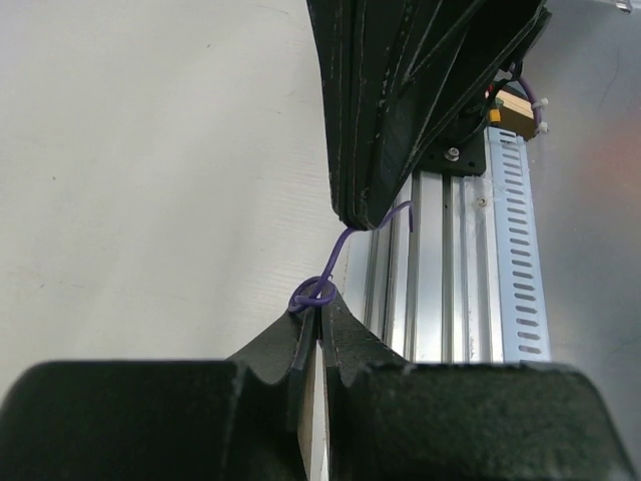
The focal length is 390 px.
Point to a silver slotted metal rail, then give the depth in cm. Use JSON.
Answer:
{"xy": [511, 251], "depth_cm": 34.5}

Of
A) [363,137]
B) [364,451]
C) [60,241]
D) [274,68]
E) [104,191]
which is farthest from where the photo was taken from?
[274,68]

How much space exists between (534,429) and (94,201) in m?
0.362

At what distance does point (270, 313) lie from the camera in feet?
0.974

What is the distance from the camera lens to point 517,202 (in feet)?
1.214

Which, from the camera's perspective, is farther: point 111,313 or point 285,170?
point 285,170

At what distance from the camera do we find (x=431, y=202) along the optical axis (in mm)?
360

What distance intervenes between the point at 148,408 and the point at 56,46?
50.1 cm

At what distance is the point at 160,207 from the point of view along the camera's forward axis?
32.7 cm

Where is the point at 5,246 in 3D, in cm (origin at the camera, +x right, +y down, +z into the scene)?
(-24.4, -0.1, 29.8)

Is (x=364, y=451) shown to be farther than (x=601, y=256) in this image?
No

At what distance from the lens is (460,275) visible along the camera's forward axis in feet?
1.080

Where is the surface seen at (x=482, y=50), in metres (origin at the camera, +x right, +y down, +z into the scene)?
(0.044, -0.054, 0.107)

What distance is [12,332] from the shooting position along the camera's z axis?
270 mm

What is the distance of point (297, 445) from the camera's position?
0.060 metres

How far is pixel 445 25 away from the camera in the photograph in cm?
8.6

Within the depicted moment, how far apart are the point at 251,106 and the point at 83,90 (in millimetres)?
162

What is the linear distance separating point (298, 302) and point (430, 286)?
0.225m
